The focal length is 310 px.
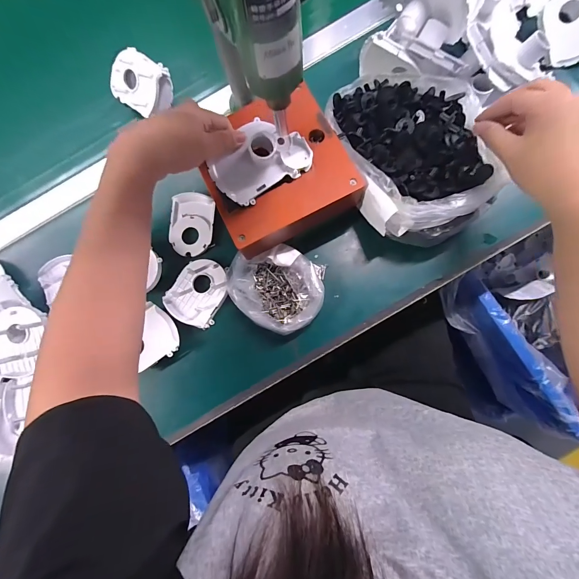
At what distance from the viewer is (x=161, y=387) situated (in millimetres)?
375

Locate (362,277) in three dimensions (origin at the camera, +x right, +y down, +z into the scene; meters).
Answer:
(0.090, -0.014, 0.383)

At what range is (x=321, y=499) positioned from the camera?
0.22 m

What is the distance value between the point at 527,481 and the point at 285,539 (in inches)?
6.47

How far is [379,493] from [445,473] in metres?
0.05

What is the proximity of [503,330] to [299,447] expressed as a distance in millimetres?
426

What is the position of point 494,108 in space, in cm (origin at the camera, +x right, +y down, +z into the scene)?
(18.6, -16.4, 28.5)

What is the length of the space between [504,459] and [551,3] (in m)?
0.51

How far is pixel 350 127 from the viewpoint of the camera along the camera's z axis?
35.5 cm

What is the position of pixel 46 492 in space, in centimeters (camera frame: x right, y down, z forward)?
(-14.4, 12.0, 17.7)

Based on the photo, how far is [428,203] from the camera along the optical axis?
1.040ft

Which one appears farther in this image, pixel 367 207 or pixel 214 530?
pixel 367 207

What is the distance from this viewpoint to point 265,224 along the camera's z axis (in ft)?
1.09

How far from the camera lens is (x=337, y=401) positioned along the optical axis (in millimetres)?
388

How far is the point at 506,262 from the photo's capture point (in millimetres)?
740

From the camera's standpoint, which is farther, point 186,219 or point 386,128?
point 186,219

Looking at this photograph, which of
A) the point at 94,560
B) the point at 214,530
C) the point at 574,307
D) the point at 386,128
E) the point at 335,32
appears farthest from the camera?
the point at 335,32

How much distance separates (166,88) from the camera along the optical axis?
0.41 metres

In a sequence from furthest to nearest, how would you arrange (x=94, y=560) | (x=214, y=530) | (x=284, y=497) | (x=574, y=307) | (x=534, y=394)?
(x=534, y=394), (x=574, y=307), (x=284, y=497), (x=214, y=530), (x=94, y=560)

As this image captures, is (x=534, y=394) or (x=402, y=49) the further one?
(x=534, y=394)

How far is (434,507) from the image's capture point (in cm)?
21.5

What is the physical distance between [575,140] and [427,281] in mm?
174

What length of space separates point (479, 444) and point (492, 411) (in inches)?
25.94
